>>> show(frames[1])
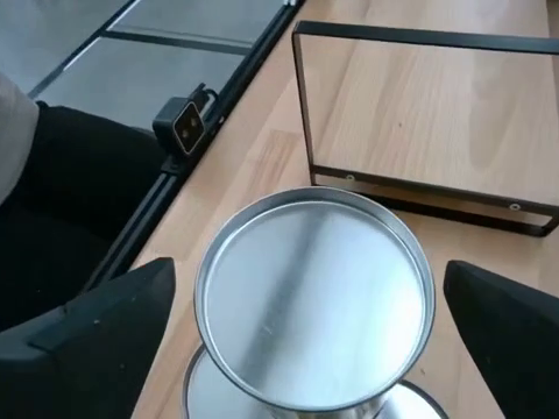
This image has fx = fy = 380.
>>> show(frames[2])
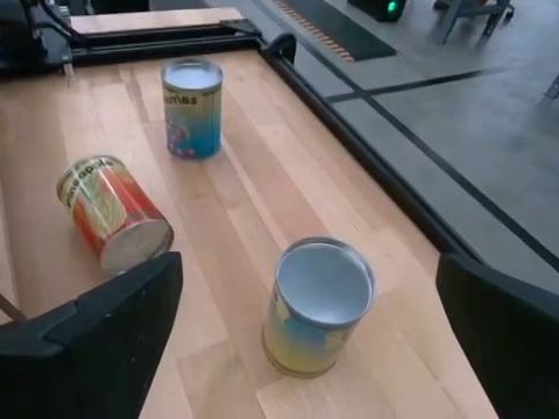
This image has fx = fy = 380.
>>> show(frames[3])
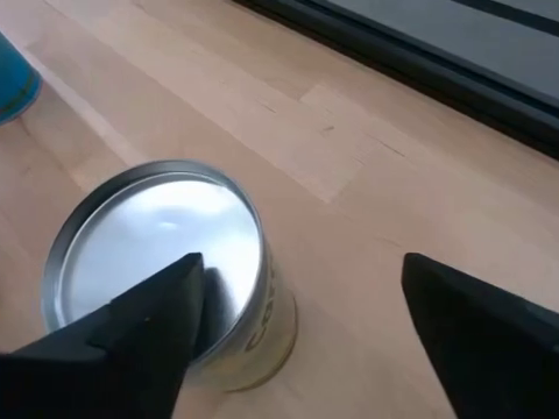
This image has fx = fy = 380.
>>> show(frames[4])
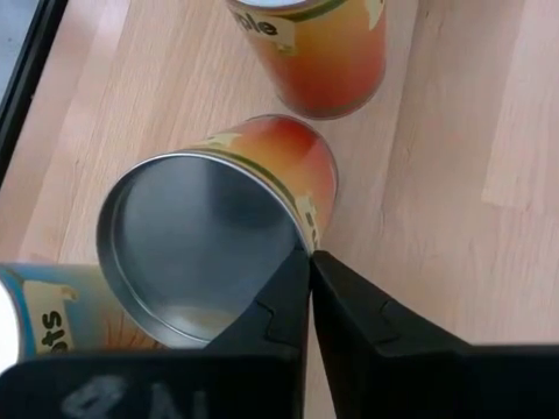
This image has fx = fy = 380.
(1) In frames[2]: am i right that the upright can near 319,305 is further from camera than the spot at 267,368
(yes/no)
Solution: No.
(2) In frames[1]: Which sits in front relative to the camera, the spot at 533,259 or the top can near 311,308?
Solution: top can near 311,308
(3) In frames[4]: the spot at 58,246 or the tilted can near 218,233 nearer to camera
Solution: tilted can near 218,233
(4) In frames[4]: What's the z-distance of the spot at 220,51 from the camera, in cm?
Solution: 23.9
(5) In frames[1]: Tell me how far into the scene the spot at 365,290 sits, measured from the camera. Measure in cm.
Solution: 11.0
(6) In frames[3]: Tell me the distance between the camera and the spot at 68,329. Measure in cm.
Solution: 6.2
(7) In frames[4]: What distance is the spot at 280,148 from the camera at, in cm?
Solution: 11.7
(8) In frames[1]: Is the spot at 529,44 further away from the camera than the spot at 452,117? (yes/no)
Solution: No.
